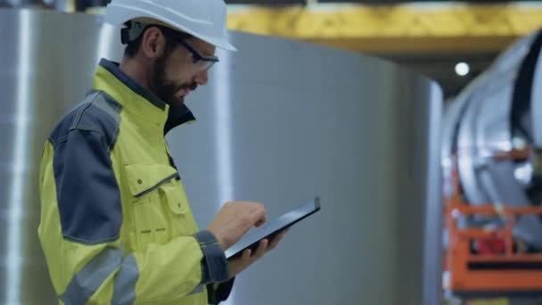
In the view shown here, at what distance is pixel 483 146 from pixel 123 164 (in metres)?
7.35

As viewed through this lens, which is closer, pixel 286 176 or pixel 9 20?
pixel 9 20

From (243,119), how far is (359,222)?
0.53 meters

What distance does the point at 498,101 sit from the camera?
816cm

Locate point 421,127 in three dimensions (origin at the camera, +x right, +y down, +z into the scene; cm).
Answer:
(53, -9, 314)

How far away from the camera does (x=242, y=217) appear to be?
4.39 feet

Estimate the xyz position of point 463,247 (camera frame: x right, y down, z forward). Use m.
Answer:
(1.45, 0.72, 6.77)

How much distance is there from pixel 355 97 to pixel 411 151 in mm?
414

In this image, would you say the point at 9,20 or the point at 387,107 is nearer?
the point at 9,20

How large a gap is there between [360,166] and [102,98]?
1545mm

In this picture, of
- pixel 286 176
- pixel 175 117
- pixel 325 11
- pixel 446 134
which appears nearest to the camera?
pixel 175 117

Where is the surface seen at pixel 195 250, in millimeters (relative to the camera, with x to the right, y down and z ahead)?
(-105, 136, 1246)

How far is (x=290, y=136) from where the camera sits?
8.45 feet

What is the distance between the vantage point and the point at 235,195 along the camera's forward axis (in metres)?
2.46

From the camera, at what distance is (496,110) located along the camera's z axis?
8.09 meters

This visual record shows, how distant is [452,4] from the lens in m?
12.8

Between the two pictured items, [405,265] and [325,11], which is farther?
[325,11]

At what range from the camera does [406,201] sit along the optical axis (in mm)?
3016

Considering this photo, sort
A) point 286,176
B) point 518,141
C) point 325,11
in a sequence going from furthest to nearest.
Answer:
1. point 325,11
2. point 518,141
3. point 286,176

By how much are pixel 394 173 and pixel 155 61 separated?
170 cm

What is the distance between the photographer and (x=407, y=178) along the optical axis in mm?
3021

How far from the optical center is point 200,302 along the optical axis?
4.62 feet

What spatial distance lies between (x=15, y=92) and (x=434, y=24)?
11.2 metres
